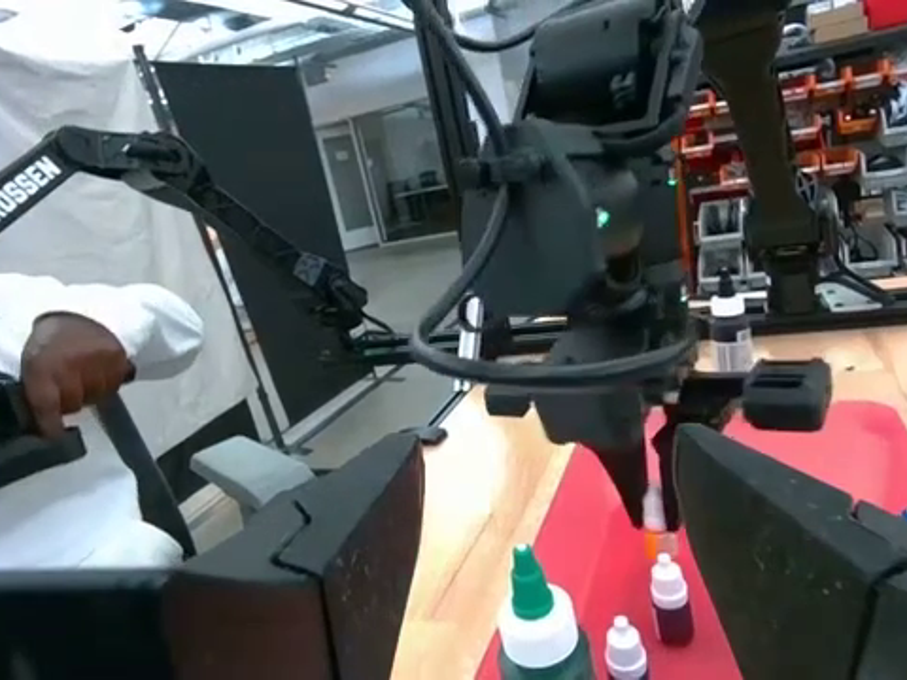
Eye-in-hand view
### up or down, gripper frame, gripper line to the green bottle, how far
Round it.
0.13 meters down

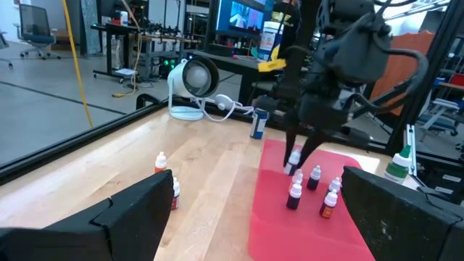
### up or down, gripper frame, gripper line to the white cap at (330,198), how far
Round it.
0.17 meters down

